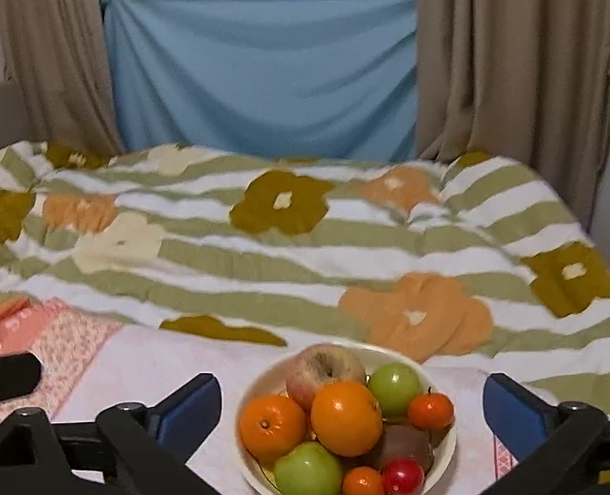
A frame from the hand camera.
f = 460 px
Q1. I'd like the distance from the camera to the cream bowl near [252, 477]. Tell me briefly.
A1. 33.7 centimetres or so.

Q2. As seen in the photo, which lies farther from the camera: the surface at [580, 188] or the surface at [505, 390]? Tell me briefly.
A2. The surface at [580, 188].

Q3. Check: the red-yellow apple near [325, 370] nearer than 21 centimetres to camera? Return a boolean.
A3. false

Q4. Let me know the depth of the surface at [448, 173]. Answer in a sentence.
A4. Its depth is about 130.6 centimetres.

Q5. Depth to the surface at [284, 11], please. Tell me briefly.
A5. 143.9 centimetres, roughly.

